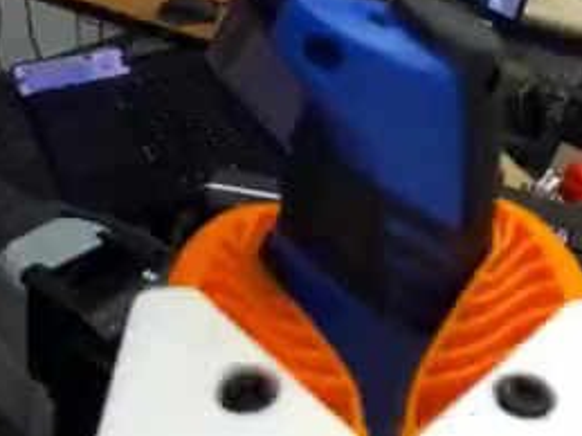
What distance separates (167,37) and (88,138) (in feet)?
2.187

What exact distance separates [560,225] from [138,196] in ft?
1.406

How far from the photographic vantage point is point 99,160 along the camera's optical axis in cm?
92.2

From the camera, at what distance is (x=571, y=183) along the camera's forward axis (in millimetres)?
1163

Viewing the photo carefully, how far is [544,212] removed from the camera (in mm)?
804

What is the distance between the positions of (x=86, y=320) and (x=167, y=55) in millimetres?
841

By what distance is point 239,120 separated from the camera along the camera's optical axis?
3.319ft

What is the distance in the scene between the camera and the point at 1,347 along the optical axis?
44.4 centimetres

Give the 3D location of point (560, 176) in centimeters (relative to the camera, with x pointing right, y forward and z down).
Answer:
(40.1, 119.3, -6.2)

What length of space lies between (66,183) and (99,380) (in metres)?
0.536

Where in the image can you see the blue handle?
(383, 153)

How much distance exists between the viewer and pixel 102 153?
0.936 m

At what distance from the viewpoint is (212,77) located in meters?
1.092

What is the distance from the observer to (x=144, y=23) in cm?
159.1

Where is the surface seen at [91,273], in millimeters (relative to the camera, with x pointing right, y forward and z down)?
(-97, 416, 26)
